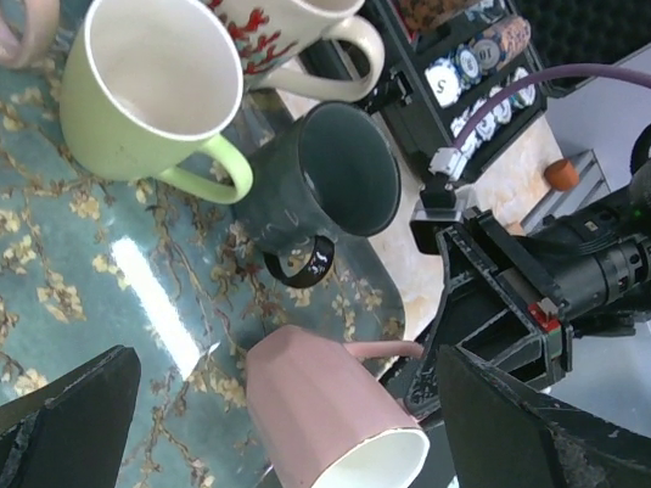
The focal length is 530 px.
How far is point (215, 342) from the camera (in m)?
0.363
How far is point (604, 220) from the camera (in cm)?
30.2
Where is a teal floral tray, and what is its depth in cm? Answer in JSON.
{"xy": [111, 264], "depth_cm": 32.9}
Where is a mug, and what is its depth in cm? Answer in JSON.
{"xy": [150, 100], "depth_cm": 32.8}
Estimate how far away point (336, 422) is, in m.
0.279
